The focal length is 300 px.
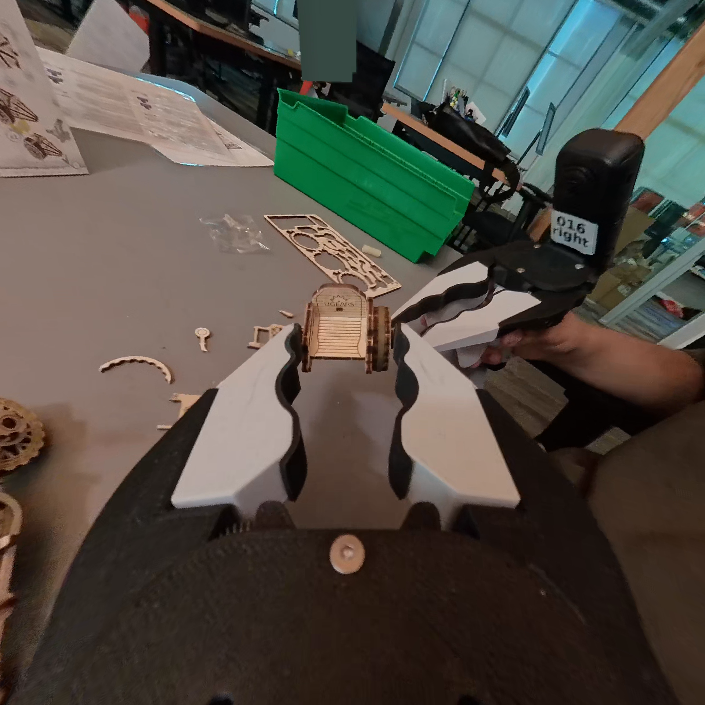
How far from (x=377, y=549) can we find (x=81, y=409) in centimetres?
17.2

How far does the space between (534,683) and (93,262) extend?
0.963 feet

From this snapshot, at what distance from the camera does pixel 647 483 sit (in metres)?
0.206

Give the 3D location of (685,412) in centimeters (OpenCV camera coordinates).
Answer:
(26.5, 4.7, 23.5)

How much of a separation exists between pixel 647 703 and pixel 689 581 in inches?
7.74

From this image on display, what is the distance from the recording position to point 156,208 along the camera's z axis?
285 millimetres

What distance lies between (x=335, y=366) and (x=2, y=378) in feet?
0.602

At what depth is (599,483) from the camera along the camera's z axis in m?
0.228

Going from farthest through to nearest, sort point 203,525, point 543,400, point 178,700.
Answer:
point 543,400 → point 203,525 → point 178,700

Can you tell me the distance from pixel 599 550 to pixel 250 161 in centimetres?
55.6

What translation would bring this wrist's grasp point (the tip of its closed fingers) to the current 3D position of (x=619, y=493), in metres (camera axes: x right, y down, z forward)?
(0.192, 0.116, 0.059)

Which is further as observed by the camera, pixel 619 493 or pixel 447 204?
pixel 447 204

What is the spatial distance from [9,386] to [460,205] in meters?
0.611

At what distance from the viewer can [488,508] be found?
0.061 meters

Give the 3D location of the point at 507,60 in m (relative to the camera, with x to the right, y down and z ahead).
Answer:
(2.406, -4.535, 4.598)

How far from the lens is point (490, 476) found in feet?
0.220

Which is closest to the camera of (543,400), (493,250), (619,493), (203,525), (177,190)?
(203,525)

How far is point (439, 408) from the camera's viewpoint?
0.085 m

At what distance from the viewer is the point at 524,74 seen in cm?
458.9

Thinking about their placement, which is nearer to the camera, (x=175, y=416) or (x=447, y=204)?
(x=175, y=416)

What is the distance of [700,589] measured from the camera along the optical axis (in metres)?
0.152

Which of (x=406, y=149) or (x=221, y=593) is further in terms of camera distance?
(x=406, y=149)

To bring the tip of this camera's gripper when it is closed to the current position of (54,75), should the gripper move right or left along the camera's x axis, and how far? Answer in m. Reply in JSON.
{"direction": "left", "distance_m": 0.394}

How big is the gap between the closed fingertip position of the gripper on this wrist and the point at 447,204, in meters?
0.304

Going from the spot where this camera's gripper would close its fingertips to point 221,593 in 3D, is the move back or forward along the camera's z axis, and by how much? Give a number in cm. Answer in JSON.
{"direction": "back", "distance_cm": 10.7}

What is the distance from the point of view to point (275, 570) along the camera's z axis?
1.89 inches

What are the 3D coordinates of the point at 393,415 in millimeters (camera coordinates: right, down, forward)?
(32, 48, 227)
